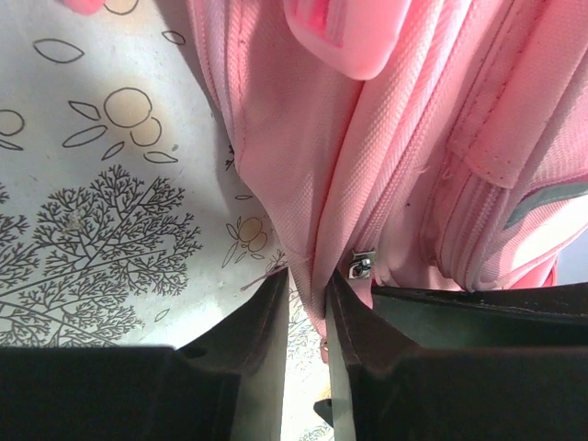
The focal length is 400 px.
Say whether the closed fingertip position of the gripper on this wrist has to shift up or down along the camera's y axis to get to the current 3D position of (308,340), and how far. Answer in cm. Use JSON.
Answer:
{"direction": "down", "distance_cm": 4.2}

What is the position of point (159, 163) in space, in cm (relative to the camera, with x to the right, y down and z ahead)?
(-3.6, -1.6, 10.9)

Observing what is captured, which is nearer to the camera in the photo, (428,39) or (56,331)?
(428,39)

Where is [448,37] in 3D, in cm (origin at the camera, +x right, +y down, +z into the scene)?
(3.6, -4.2, 8.9)

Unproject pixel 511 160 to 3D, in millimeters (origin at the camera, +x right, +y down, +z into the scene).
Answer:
(61, -17, 108)

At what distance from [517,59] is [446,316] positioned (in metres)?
0.090

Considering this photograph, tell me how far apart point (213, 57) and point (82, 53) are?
2.9cm

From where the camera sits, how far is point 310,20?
91 millimetres

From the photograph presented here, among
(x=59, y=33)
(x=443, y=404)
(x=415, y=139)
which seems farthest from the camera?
(x=415, y=139)

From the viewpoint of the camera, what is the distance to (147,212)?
0.370ft

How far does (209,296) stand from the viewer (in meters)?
0.143

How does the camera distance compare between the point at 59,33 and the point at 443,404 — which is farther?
the point at 59,33

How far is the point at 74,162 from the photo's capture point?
0.310ft

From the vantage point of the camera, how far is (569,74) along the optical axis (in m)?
0.094

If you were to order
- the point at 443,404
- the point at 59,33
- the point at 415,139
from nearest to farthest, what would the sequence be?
the point at 443,404, the point at 59,33, the point at 415,139

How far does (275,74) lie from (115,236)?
2.41 inches

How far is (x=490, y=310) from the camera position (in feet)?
0.450

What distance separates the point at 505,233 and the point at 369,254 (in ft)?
0.151

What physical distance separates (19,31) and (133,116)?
1.06 inches

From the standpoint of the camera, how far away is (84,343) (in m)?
0.116

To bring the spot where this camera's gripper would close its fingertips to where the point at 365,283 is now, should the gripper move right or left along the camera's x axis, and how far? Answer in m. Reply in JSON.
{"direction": "right", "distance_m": 0.020}

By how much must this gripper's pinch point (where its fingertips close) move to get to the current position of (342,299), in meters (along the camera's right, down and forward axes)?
(0.007, 0.001, -0.042)

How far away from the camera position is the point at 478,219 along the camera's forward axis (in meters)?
0.122

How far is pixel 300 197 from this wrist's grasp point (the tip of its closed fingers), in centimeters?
4.3

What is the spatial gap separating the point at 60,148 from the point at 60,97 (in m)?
0.011

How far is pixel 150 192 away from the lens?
0.111 m
